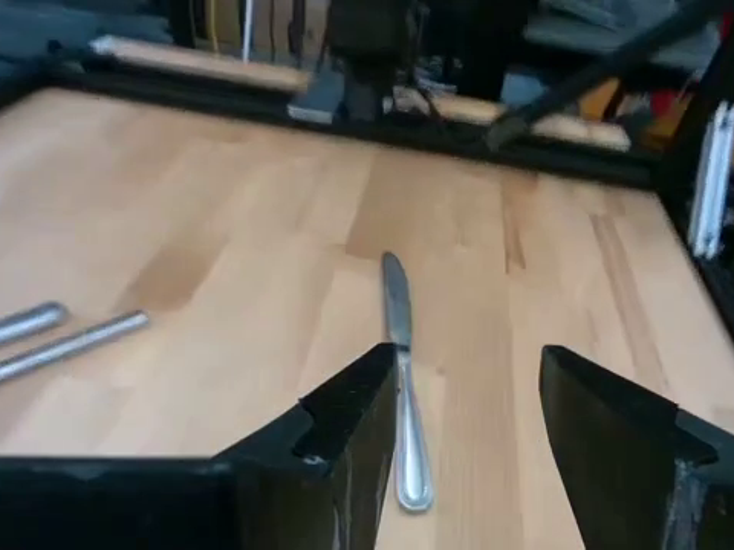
Query: If a conveyor moved the silverware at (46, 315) sideways until it reached the gripper, would it carry the silverware left or right in the camera image?
A) right B) left
Result: A) right
Query: In a right-to-left scan of the image, is the silverware met after or before the midpoint?
A) before B) after
Result: B) after
